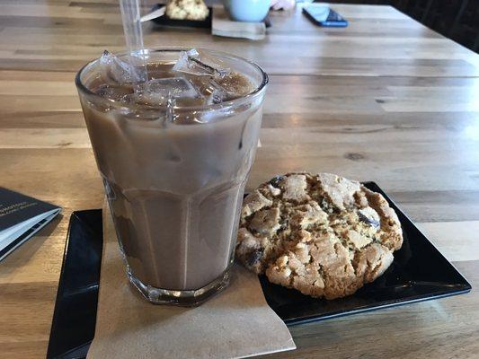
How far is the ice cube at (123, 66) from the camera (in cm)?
19.9
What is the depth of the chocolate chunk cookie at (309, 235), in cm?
23.4
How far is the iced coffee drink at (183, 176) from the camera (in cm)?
19.7
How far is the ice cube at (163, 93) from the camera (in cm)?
18.2
